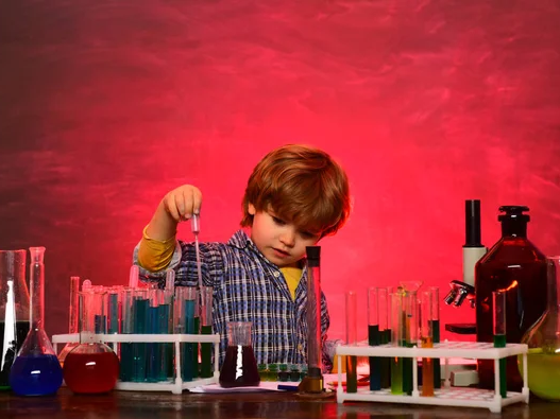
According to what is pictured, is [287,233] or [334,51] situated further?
[334,51]

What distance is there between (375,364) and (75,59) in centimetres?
202

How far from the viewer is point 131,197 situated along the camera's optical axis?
3006mm

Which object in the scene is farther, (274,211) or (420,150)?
(420,150)

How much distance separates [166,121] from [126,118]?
0.42 ft

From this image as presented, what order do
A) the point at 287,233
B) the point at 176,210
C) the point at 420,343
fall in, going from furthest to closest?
the point at 287,233 → the point at 176,210 → the point at 420,343

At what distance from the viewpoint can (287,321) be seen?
2.16m

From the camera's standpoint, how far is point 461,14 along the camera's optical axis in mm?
2997

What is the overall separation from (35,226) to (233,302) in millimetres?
1083

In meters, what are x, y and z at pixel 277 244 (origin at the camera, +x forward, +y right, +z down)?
(2.08, 0.00, 0.08)

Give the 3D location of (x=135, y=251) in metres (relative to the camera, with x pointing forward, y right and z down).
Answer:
(1.94, -0.31, 0.09)

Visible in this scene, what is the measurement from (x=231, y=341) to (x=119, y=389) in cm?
19

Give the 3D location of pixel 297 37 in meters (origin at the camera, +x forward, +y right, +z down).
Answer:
(3.03, 0.06, -0.57)

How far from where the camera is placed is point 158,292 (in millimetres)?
1460

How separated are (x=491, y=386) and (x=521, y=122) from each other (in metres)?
1.76

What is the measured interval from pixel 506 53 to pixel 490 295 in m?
1.76

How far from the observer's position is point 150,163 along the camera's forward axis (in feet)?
9.87

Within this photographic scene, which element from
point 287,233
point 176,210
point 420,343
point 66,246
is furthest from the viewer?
point 66,246

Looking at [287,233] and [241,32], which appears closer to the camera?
[287,233]

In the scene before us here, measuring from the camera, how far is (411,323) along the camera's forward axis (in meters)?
1.28

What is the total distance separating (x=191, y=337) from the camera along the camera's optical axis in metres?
1.45

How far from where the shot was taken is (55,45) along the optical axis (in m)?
3.01

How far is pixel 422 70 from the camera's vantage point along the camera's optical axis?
3002 mm
